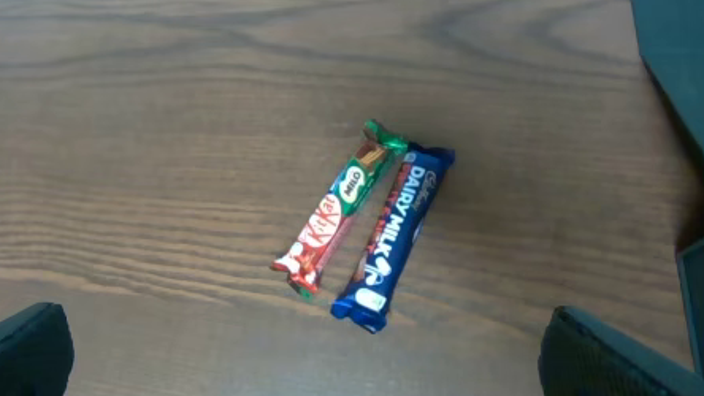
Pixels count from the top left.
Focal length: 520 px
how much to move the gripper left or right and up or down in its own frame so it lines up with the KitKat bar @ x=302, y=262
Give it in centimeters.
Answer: Move 0.1 cm right and 16.5 cm down.
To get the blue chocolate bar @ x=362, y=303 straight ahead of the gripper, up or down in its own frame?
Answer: Move down.
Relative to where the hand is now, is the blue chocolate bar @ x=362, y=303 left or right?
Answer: Easy: right.
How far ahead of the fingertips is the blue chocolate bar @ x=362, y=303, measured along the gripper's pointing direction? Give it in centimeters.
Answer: 19.9 cm ahead.
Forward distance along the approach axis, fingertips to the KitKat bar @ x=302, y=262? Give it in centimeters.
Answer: 22.9 cm forward.
